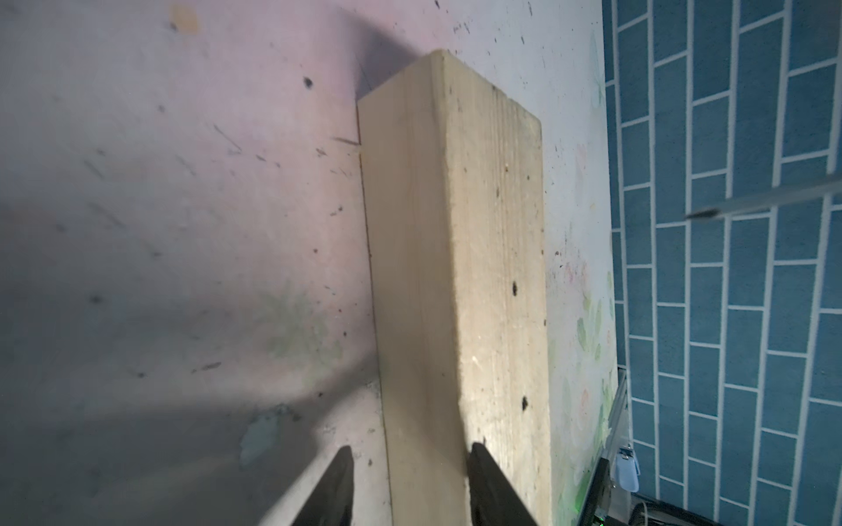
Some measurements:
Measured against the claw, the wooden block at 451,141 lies right.
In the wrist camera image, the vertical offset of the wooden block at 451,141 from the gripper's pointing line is 8.3 cm up.
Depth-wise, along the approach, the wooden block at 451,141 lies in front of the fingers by 3.7 cm.
